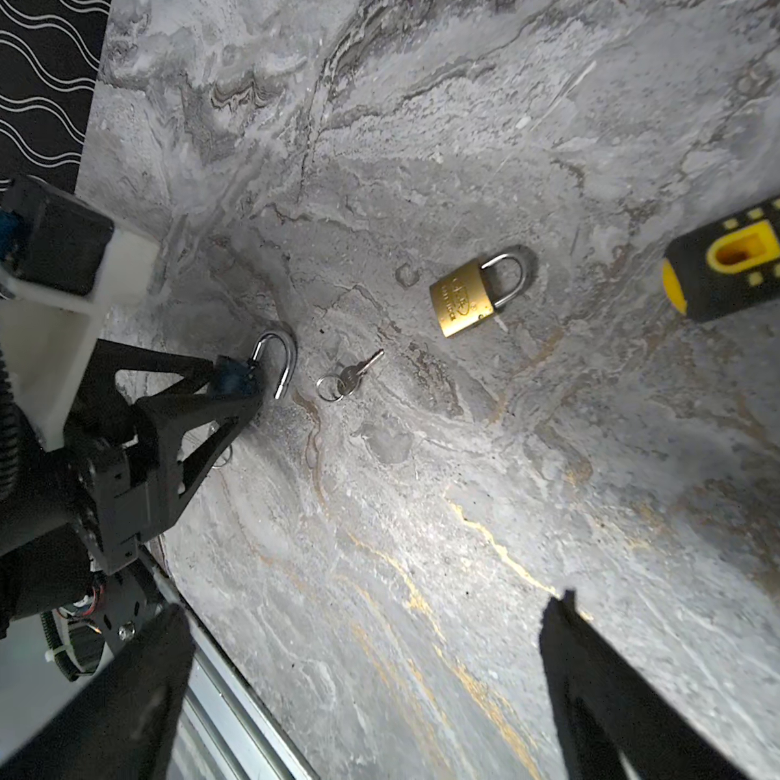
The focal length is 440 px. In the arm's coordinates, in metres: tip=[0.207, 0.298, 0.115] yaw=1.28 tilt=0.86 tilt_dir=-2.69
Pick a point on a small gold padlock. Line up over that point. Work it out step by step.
Small gold padlock: at (472, 298)
Where the gripper would land: (519, 537)
Error right in the image ≈ -0.011 m
Error up in the image ≈ 0.093 m
Image right, in the arm's axes = (cos(yaw), sin(yaw)) = (cos(1.28), sin(1.28)) = (0.287, 0.958)
Image up, in the arm's axes = (-sin(yaw), cos(yaw)) = (-0.958, 0.287)
Move = error right × image right + error up × image up = -0.011 × (0.287, 0.958) + 0.093 × (-0.958, 0.287) = (-0.092, 0.016) m
Target = tip + move = (0.207, 0.298) + (-0.092, 0.016) = (0.115, 0.314) m
Length of the move = √((-0.092)² + 0.016²) = 0.093 m
Lined up before the move (within 0.02 m)? 0.093 ≥ 0.02, so no
